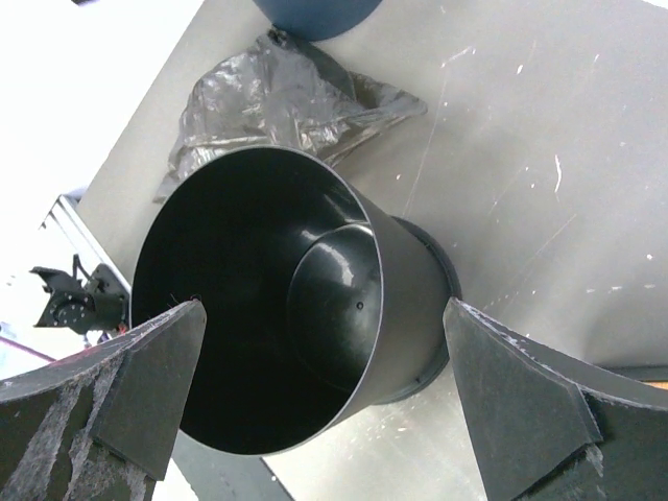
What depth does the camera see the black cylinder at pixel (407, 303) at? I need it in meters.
Looks like 0.275 meters.

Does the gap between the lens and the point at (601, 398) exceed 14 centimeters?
nope

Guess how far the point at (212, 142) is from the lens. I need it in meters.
It's 0.495 meters away.

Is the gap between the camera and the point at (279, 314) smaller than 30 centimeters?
nope

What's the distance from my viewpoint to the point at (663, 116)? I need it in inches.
I'd say 16.2 inches.

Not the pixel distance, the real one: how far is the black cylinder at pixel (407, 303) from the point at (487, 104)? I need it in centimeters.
Approximately 32.9 centimeters.

